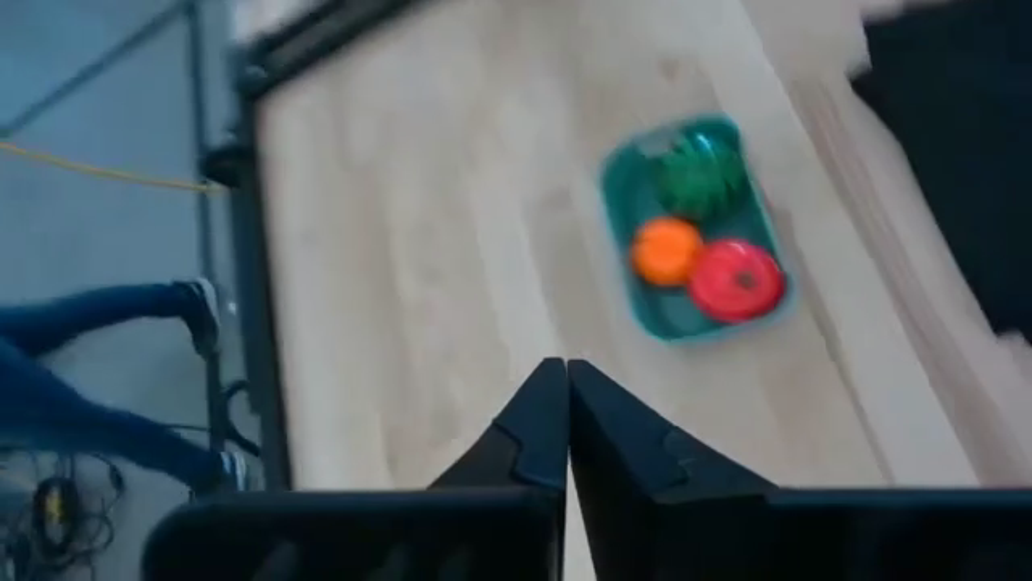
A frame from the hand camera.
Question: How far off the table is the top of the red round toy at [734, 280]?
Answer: Roughly 5.4 centimeters.

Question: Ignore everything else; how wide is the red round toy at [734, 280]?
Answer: Roughly 5.4 centimeters.

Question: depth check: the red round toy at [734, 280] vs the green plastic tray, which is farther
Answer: The green plastic tray.

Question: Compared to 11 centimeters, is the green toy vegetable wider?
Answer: Nope.

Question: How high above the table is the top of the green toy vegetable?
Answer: Roughly 5.3 centimeters.

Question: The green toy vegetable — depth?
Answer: Roughly 35.3 centimeters.

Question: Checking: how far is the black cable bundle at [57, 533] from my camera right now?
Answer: Roughly 172.2 centimeters.

